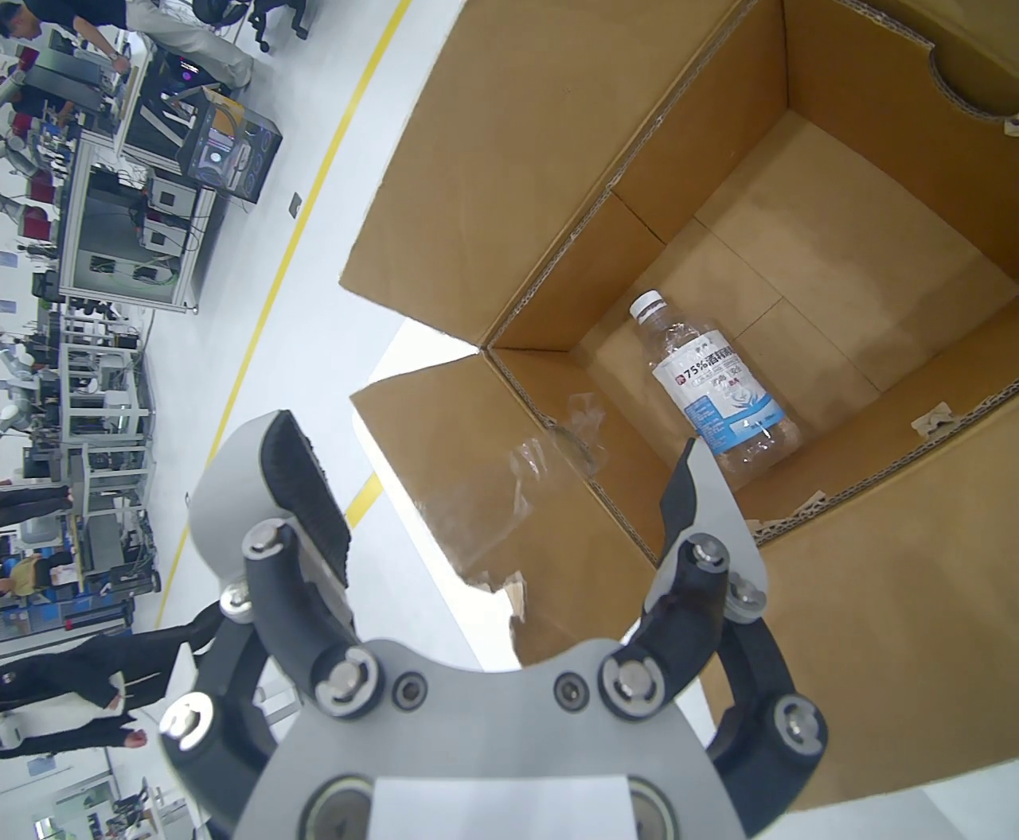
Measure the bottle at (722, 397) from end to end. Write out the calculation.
True span ≈ 18.8 cm
Edge pixels: (647, 291), (771, 466)
Span in the image = sqrt((771 - 647)^2 + (466 - 291)^2) = 214 px
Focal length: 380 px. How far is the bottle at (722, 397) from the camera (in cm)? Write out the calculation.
Depth = focal length * true span / span in the image = 380 * 18.8 / 214 = 33.4 cm
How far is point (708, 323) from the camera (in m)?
0.370
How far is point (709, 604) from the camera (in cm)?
7.2
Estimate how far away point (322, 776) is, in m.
0.053
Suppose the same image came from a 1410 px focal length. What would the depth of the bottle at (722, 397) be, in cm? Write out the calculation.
Depth = focal length * true span / span in the image = 1410 * 18.8 / 214 = 123.9 cm
